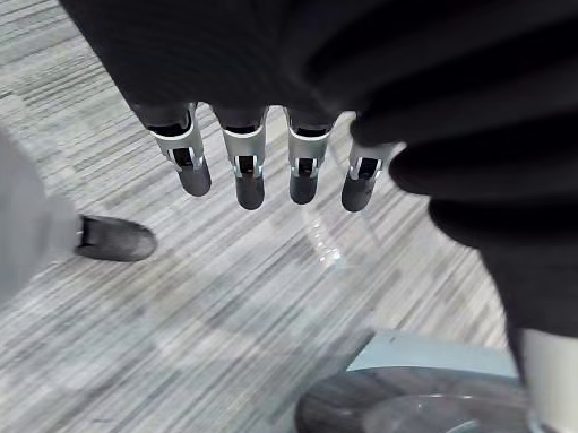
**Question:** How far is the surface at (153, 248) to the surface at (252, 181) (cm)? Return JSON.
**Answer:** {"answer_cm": 47.7}

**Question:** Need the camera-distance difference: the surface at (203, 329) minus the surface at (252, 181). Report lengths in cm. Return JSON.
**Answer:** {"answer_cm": 45.2}

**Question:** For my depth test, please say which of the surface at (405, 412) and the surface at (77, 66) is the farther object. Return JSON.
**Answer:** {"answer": "surface at (77, 66)"}

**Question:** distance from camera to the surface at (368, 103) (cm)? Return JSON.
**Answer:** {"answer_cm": 6.1}

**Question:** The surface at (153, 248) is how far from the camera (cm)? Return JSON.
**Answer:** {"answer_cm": 59.4}

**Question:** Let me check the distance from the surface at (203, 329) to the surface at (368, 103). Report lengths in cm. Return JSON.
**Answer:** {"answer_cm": 63.0}

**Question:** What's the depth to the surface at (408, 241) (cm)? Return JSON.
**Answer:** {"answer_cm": 93.1}

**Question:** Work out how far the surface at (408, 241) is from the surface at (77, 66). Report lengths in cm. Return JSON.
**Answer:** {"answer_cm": 81.4}

